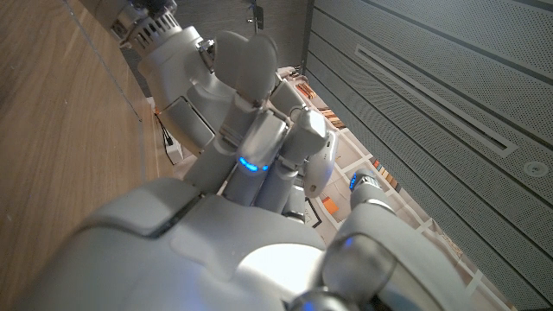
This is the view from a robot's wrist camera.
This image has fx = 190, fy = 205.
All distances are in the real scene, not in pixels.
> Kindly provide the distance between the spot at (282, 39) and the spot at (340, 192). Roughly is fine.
1.9 m.
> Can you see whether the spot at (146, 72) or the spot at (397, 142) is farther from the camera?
The spot at (397, 142).
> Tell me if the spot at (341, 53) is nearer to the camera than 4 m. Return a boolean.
True
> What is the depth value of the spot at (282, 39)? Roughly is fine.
2.1 m.
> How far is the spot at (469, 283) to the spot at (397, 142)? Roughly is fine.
1.1 m.
